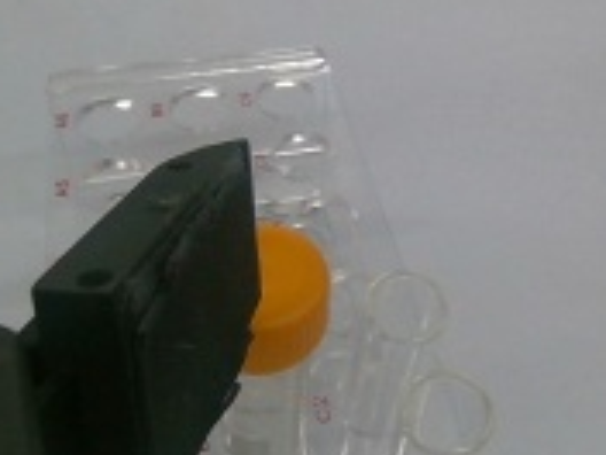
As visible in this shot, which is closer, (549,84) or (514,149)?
(514,149)

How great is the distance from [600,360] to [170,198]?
0.199m

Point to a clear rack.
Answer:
[197,112]

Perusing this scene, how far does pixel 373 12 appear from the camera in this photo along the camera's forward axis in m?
0.365

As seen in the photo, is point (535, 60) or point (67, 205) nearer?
point (67, 205)

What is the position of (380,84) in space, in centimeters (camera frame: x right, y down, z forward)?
(3.5, -6.4, 32.9)

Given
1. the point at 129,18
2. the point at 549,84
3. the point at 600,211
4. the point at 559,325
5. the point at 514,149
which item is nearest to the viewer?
the point at 559,325

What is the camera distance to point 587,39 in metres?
0.353

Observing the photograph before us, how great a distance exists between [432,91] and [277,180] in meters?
0.150

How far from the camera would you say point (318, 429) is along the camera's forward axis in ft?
0.506

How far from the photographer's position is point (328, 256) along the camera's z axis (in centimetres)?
18.5

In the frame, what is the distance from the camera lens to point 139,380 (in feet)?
0.229

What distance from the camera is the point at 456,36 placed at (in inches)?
13.91

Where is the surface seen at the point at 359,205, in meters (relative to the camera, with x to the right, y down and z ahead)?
(0.022, -0.009, 0.285)

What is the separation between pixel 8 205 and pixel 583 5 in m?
0.286

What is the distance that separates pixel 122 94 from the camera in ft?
0.722

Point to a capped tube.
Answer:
(284, 298)

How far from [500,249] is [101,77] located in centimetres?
14.7

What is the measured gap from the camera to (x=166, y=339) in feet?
0.240
